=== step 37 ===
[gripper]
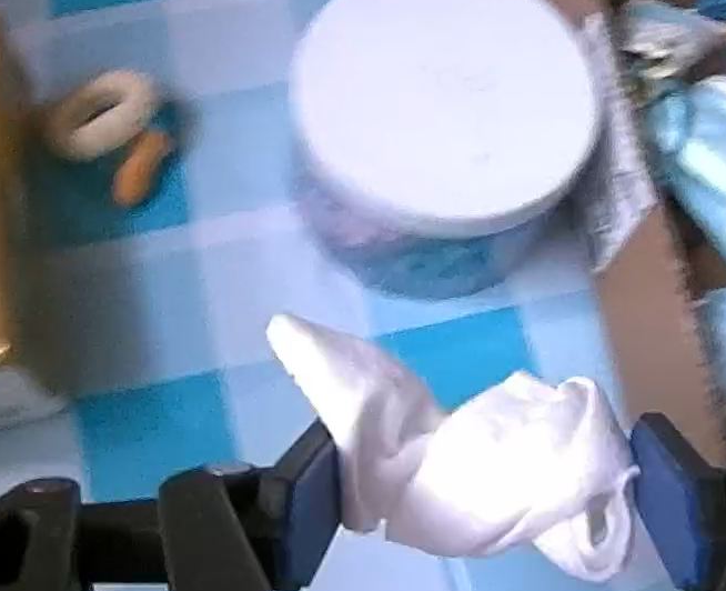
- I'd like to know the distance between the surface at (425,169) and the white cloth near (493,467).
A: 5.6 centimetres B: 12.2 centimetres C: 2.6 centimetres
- B
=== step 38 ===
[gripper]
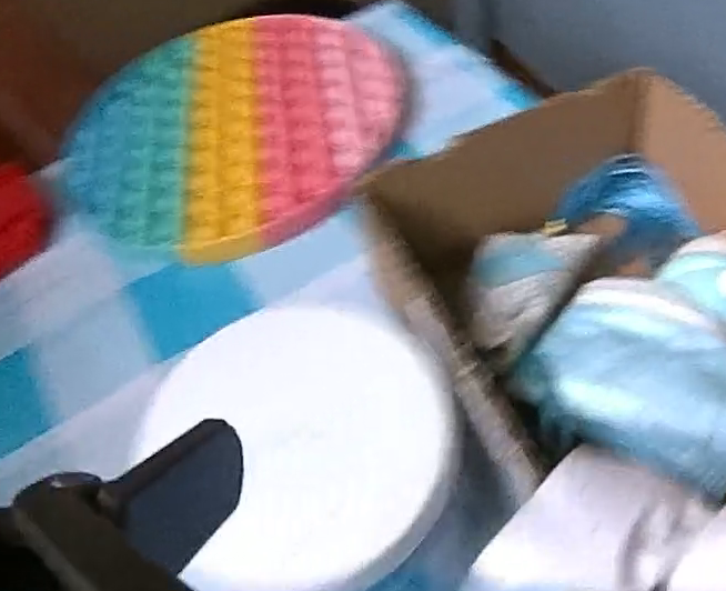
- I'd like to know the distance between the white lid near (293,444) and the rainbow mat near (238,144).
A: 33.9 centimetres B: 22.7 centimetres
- B
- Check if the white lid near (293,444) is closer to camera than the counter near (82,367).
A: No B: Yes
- B
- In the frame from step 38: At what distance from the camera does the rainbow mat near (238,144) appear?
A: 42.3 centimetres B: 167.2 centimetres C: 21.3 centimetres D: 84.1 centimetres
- A
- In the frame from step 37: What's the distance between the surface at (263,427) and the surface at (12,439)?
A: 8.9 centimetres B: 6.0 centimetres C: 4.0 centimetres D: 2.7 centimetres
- A
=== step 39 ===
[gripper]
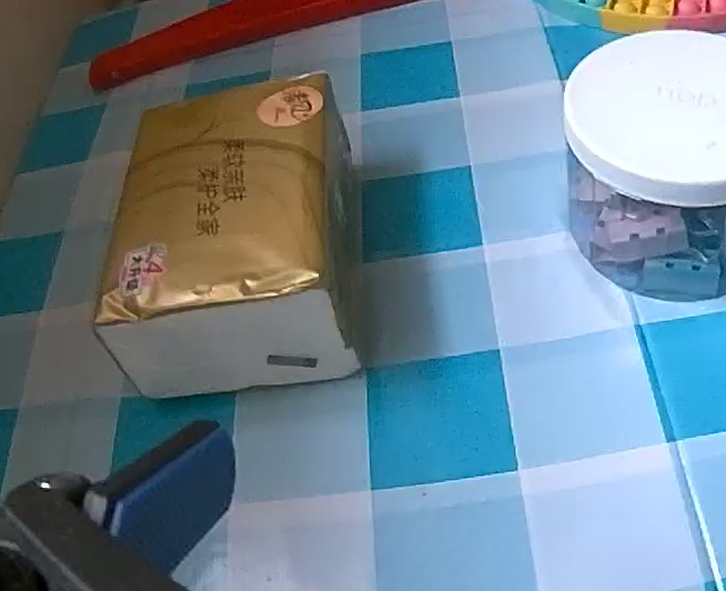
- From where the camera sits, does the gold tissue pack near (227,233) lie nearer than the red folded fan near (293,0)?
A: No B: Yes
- B
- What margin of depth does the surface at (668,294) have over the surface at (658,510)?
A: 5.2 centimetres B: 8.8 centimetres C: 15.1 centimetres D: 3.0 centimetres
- A
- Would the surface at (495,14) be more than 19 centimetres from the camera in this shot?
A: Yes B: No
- A
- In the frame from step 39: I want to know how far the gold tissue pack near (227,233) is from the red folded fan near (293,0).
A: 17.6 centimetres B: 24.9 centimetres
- B
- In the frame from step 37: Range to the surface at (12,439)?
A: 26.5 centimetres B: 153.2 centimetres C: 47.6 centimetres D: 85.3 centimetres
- A
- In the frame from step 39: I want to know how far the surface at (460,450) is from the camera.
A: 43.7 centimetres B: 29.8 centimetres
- B
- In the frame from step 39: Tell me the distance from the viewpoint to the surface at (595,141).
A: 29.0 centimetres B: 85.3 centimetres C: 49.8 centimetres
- A
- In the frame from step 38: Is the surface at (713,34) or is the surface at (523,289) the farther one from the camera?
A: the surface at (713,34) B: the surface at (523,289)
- A
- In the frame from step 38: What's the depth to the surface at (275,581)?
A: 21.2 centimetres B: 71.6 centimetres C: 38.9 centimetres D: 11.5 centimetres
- A
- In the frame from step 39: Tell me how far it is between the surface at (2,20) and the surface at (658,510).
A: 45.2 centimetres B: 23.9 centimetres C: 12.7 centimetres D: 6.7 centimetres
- A
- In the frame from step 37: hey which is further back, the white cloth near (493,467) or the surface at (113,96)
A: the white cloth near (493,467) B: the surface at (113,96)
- B
